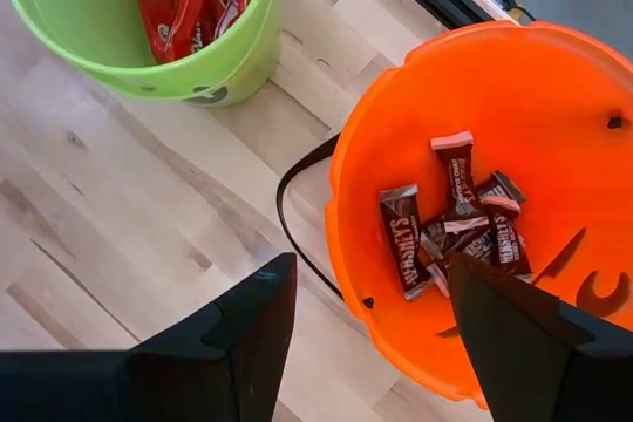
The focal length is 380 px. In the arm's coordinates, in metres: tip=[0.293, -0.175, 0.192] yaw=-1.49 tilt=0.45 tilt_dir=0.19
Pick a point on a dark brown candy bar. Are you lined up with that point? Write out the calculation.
Dark brown candy bar: pixel (399, 205)
Going straight down, the gripper lands at: (373, 254)
Offset right in the picture: about 0.020 m
Offset up in the picture: about 0.037 m
Picture right, in the arm's axes = (cos(yaw), sin(yaw)) = (cos(-1.49), sin(-1.49)) = (0.081, -0.997)
Picture up, in the arm's axes = (-sin(yaw), cos(yaw)) = (0.997, 0.081)
Move = offset right * picture right + offset up * picture up = 0.020 * (0.081, -0.997) + 0.037 * (0.997, 0.081) = (0.039, -0.017) m
New position = tip + move = (0.293, -0.175) + (0.039, -0.017) = (0.332, -0.192) m
Length of the move = sqrt(0.039^2 + (-0.017)^2) = 0.043 m
Lined up (within 0.02 m)? 0.043 >= 0.02, so no
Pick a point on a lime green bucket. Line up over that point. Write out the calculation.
Lime green bucket: pixel (88, 29)
Going straight down, the gripper lands at: (373, 254)
Offset right in the picture: about -0.185 m
Offset up in the picture: about 0.145 m
Picture right, in the arm's axes = (cos(yaw), sin(yaw)) = (cos(-1.49), sin(-1.49)) = (0.081, -0.997)
Picture up, in the arm's axes = (-sin(yaw), cos(yaw)) = (0.997, 0.081)
Move = offset right * picture right + offset up * picture up = -0.185 * (0.081, -0.997) + 0.145 * (0.997, 0.081) = (0.130, 0.196) m
New position = tip + move = (0.293, -0.175) + (0.130, 0.196) = (0.423, 0.021) m
Length of the move = sqrt(0.130^2 + 0.196^2) = 0.235 m
Already lined up (within 0.02 m)? 0.235 >= 0.02, so no
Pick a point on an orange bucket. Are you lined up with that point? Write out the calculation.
Orange bucket: pixel (526, 86)
Going straight down, the gripper lands at: (373, 254)
Offset right in the picture: about 0.087 m
Offset up in the picture: about 0.098 m
Picture right, in the arm's axes = (cos(yaw), sin(yaw)) = (cos(-1.49), sin(-1.49)) = (0.081, -0.997)
Picture up, in the arm's axes = (-sin(yaw), cos(yaw)) = (0.997, 0.081)
Move = offset right * picture right + offset up * picture up = 0.087 * (0.081, -0.997) + 0.098 * (0.997, 0.081) = (0.105, -0.079) m
New position = tip + move = (0.293, -0.175) + (0.105, -0.079) = (0.398, -0.254) m
Length of the move = sqrt(0.105^2 + (-0.079)^2) = 0.131 m
Lined up (within 0.02 m)? 0.131 >= 0.02, so no
